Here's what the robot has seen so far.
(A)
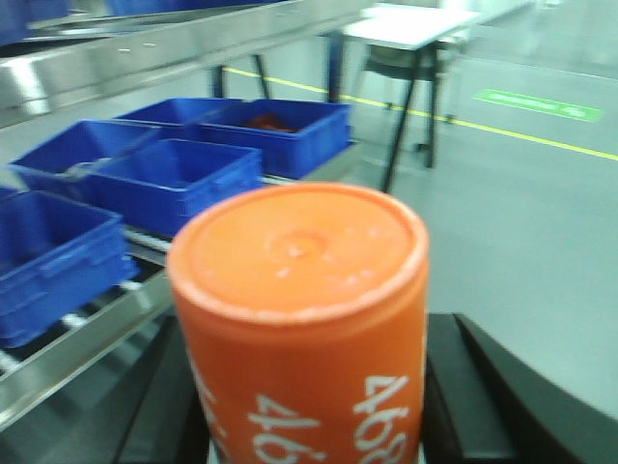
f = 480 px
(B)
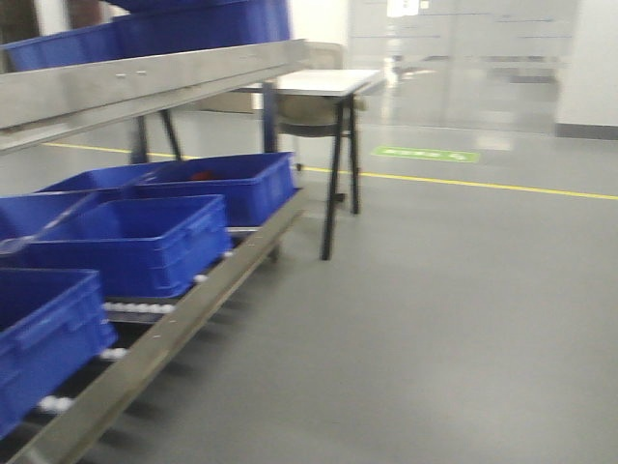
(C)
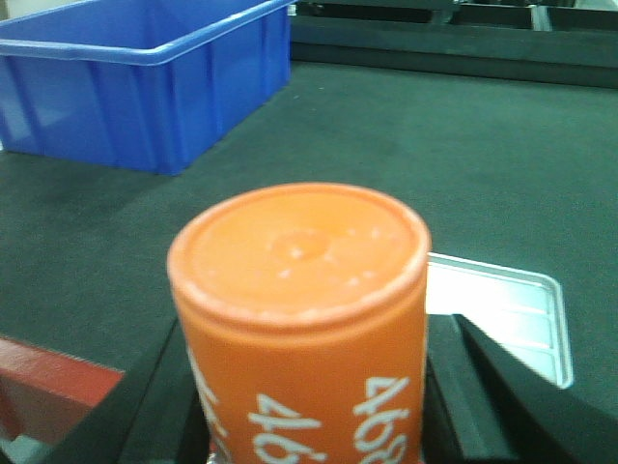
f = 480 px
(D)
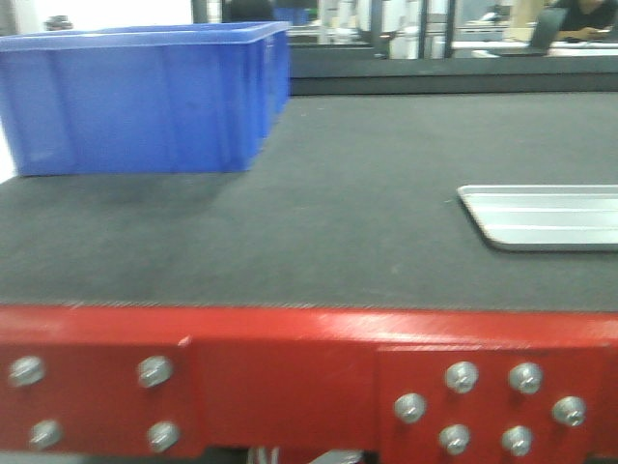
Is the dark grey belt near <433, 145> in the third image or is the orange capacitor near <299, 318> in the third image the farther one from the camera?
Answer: the dark grey belt
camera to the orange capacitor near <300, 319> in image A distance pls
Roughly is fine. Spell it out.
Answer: seven centimetres
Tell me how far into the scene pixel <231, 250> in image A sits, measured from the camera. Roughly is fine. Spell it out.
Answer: nine centimetres
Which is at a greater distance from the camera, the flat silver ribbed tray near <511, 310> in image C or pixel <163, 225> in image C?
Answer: pixel <163, 225> in image C
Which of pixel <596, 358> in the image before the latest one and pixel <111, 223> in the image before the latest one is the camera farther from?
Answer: pixel <111, 223> in the image before the latest one
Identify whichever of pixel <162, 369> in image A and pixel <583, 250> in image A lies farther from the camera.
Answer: pixel <583, 250> in image A
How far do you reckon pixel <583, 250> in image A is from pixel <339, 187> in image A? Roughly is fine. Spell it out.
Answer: two hundred seventy-four centimetres
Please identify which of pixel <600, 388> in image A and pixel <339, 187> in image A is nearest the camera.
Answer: pixel <339, 187> in image A
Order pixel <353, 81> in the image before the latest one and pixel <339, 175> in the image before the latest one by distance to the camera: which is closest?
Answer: pixel <339, 175> in the image before the latest one
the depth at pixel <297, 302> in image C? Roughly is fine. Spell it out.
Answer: seven centimetres
